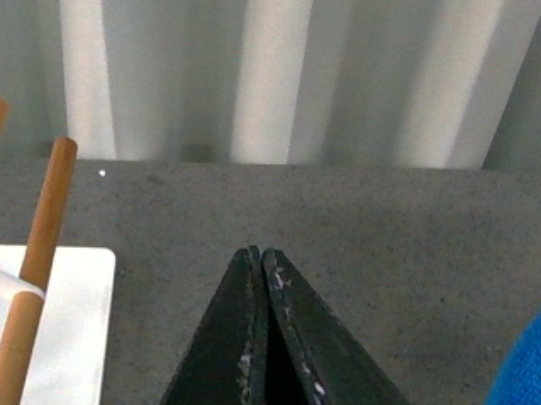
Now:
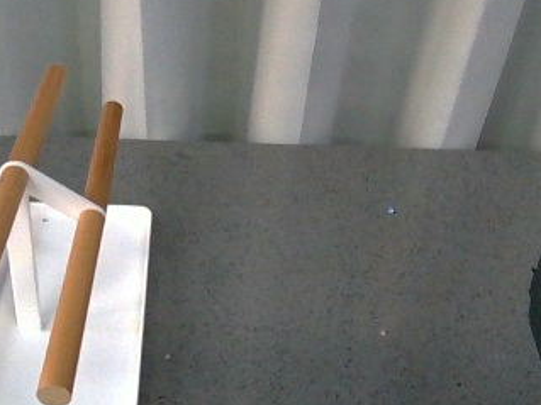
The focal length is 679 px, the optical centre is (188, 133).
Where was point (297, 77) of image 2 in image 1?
[284, 92]
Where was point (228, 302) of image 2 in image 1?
hidden
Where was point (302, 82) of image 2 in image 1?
[290, 97]
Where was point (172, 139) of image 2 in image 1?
[144, 159]
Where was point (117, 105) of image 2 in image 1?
[70, 144]
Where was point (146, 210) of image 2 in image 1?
[109, 253]
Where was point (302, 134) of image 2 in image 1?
[291, 152]
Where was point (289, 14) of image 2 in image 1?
[274, 23]
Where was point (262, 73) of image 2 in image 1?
[245, 86]
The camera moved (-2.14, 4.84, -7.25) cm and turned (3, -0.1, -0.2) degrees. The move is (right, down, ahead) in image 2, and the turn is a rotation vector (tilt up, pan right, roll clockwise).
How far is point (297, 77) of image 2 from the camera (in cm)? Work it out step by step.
In image 1: (284, 92)
Lens distortion: small
Corrected for the turn = (284, 92) rotated by (-3, 0.1, 0.2) degrees = (285, 128)
Disparity in y = 128 - 77 = 51 px
Pixels from centre = 128 - 133 = -5 px
Depth = (focal length × move down - pixels from centre × move ahead) / disparity = (679 × 4.84 - (-5) × (-7.25)) / 51 = (3286.36 - 36.25) / 51 = 3250.11 / 51 = 63.7 cm
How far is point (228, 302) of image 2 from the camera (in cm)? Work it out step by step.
In image 1: hidden, so can't triangulate
Depth by eye ≈ 48.3 cm
